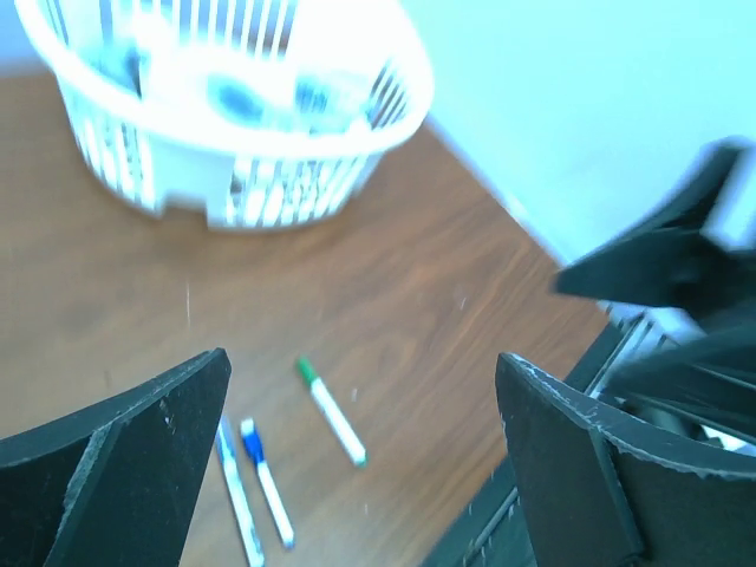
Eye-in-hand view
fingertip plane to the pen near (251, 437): 10 centimetres
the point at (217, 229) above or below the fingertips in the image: above
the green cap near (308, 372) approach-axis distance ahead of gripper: 17 centimetres
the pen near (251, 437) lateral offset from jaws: 11 centimetres left
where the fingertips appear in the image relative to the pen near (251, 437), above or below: above
